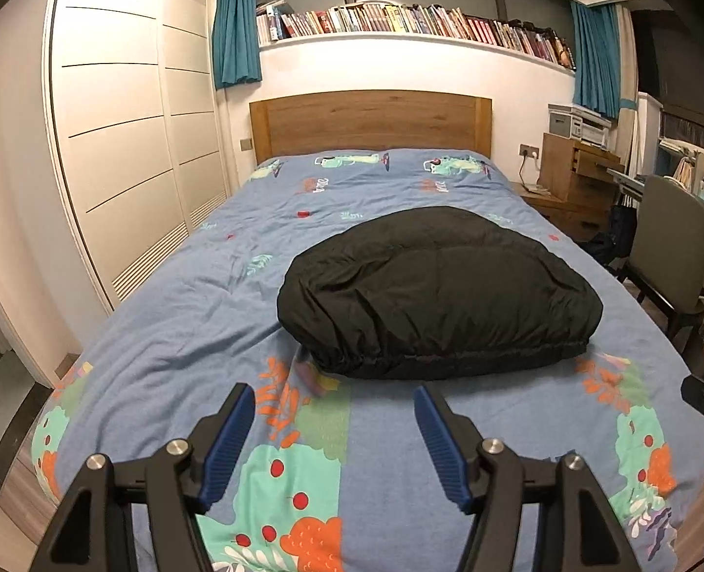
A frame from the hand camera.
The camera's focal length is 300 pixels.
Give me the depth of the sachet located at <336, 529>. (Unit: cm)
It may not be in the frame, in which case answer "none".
none

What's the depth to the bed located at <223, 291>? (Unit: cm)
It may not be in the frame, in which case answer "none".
61.8 centimetres

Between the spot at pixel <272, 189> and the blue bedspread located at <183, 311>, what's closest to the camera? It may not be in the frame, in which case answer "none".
the blue bedspread located at <183, 311>

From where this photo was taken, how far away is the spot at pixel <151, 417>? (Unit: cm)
35.2 centimetres

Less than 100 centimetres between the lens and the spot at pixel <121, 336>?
yes

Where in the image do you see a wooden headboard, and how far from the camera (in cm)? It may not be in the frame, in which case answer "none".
<370, 119>, 169.1 centimetres

